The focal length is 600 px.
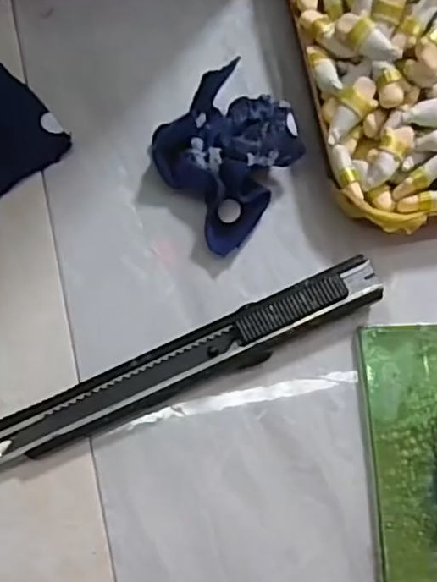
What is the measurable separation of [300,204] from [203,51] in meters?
0.061

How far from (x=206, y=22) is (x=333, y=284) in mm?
103

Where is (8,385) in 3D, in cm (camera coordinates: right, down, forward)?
(-6.5, 3.0, 18.6)

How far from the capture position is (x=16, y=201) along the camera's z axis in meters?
0.204

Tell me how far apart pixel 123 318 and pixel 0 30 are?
10.4 cm

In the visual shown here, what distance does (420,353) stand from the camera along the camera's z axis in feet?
0.615

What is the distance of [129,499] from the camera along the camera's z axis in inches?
6.89

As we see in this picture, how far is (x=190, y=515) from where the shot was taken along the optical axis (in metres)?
0.174

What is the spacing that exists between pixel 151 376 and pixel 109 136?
0.082m

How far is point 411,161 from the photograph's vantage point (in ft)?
0.650

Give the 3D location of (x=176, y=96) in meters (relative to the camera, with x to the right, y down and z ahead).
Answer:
(-0.013, -0.061, 0.218)

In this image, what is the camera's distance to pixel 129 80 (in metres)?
0.218

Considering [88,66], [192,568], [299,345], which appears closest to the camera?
[192,568]

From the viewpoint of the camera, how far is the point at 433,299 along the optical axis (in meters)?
0.198

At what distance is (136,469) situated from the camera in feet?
0.581

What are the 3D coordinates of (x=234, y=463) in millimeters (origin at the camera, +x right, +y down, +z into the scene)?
(5, 53, 179)

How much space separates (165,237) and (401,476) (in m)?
0.106

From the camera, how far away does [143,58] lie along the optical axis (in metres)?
0.221

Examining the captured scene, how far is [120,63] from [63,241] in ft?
0.209

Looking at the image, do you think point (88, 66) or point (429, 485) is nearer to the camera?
point (429, 485)

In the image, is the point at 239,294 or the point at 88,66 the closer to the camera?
the point at 239,294

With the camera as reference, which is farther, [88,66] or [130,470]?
[88,66]

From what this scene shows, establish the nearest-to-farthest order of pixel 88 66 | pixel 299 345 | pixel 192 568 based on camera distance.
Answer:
pixel 192 568 < pixel 299 345 < pixel 88 66
